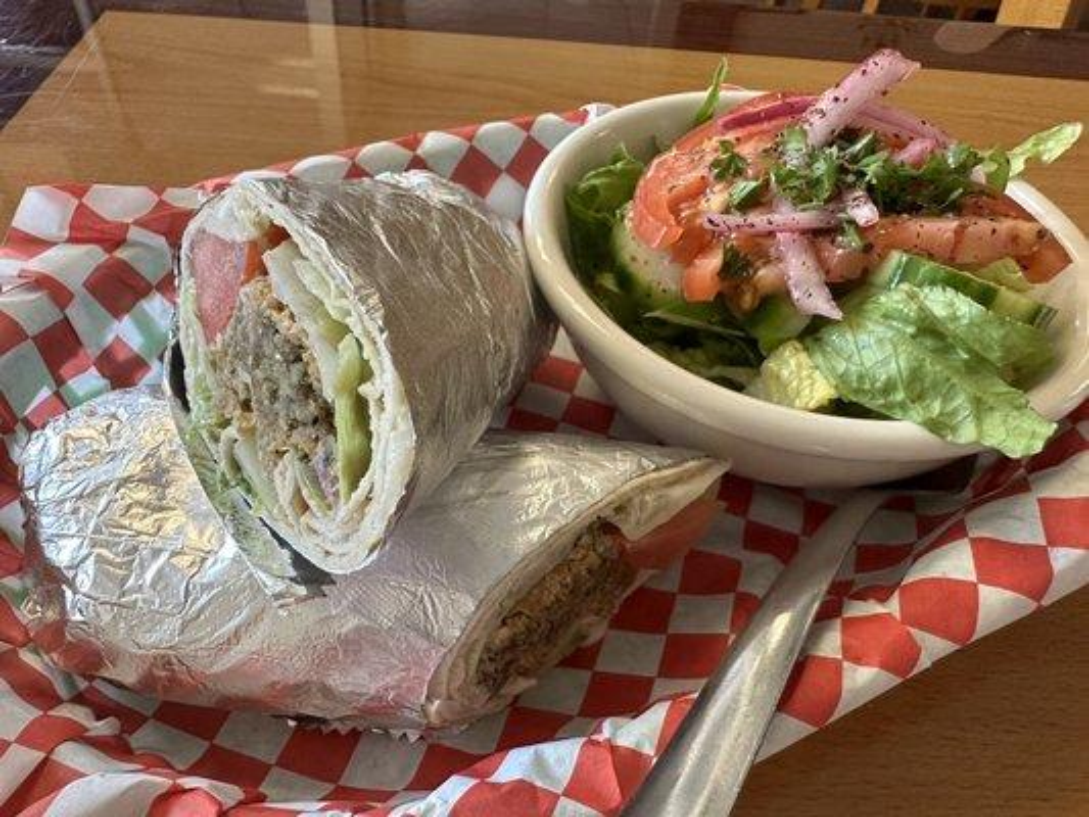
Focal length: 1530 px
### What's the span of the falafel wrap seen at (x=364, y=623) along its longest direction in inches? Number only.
5.3

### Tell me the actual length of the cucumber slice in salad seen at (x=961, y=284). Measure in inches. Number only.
1.5

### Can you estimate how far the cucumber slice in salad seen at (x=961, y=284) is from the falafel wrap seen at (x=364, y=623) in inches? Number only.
5.5

